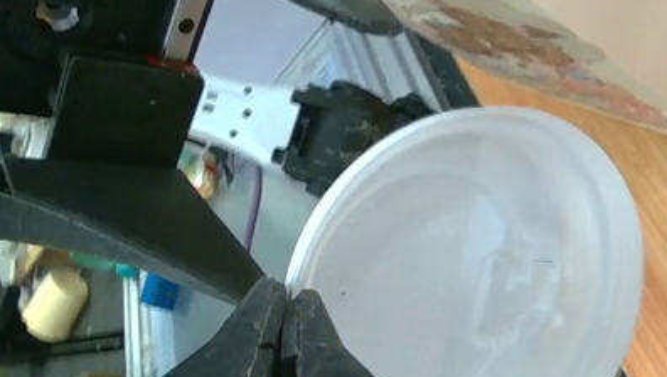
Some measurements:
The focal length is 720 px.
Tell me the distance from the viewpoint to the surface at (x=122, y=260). approximately 0.219m
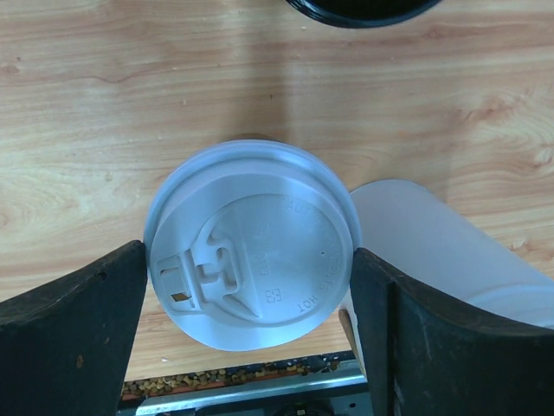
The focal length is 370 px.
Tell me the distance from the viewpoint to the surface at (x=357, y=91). approximately 0.248m
